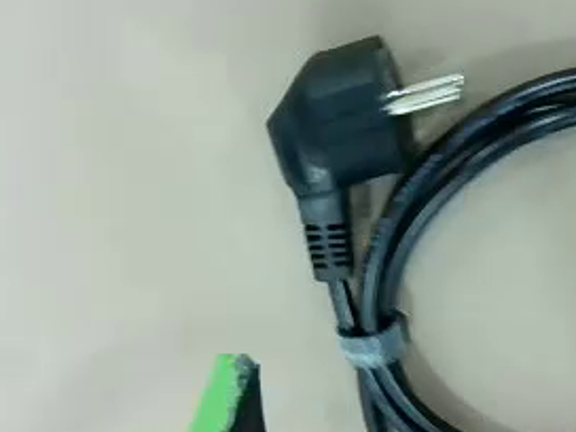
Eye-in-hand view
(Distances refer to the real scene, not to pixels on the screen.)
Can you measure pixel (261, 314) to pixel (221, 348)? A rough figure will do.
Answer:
23mm.
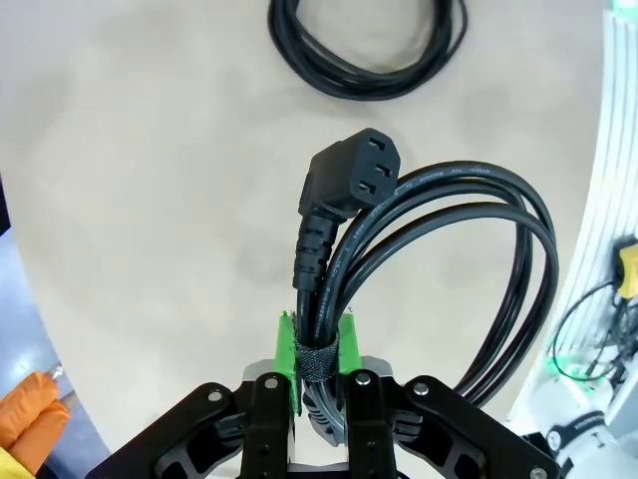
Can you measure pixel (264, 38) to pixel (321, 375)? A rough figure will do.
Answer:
227mm.
